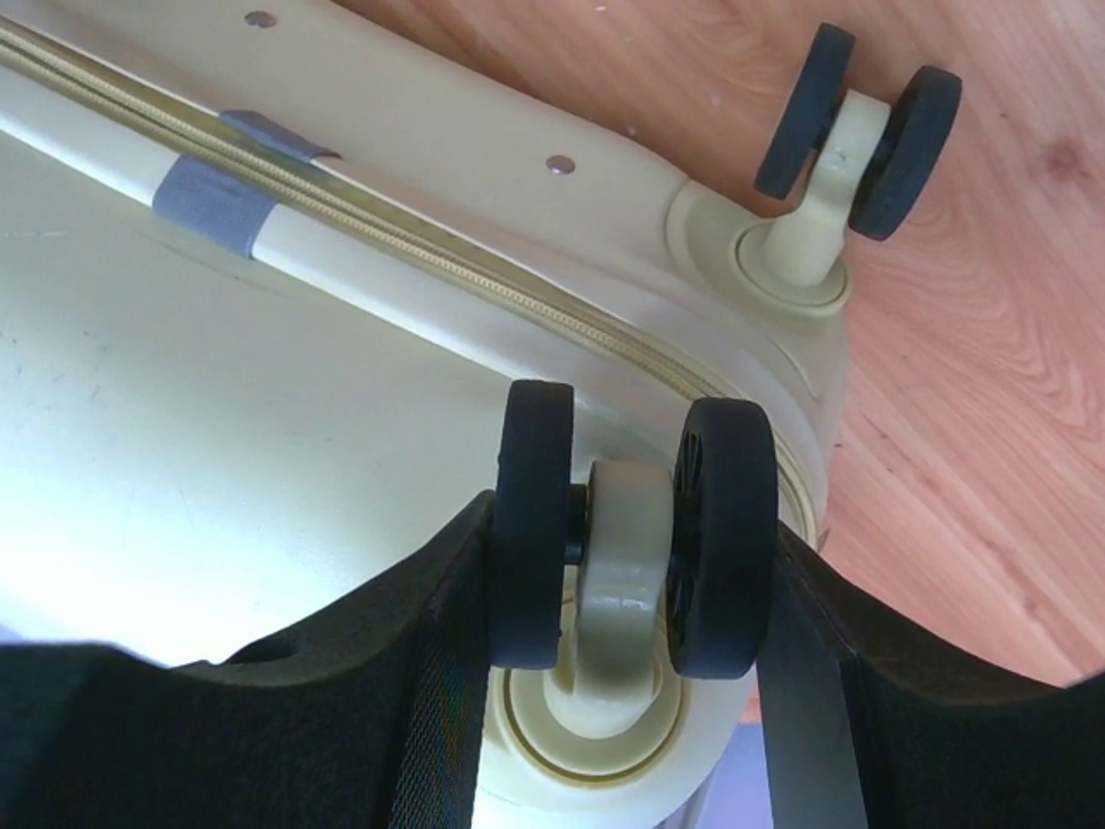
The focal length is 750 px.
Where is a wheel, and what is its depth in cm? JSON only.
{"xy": [722, 553], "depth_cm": 11.7}
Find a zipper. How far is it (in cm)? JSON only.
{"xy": [40, 59], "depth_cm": 22.6}
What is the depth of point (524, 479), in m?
0.118
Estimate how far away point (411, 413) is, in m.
0.187
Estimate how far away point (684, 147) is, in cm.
30.4
